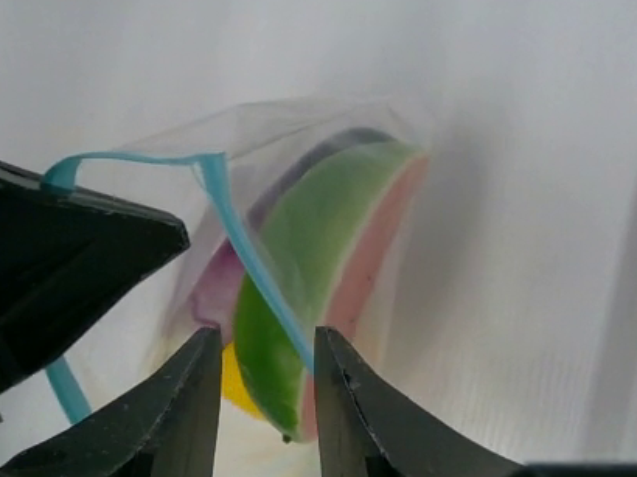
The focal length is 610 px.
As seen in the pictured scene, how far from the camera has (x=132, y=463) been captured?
0.068 meters

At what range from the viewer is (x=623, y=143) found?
1.067ft

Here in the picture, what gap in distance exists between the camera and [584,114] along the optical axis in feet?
1.101

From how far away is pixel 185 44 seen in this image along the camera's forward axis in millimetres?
462

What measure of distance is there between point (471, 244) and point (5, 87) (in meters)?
0.446

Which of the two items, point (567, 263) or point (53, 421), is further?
point (53, 421)

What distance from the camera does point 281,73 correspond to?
42.0 centimetres

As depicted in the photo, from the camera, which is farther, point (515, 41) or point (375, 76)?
point (375, 76)

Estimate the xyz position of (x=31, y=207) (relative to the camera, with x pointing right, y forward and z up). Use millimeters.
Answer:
(-88, 181, 10)

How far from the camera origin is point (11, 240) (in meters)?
0.181

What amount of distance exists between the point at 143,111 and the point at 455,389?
30.7 centimetres

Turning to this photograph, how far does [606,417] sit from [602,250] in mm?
83

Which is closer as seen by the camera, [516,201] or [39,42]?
[516,201]

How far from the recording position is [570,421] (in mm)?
312

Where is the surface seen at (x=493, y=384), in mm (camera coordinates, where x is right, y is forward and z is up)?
(93, 330, -78)

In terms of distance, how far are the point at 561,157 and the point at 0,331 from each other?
286 mm

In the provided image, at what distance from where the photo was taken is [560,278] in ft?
1.068
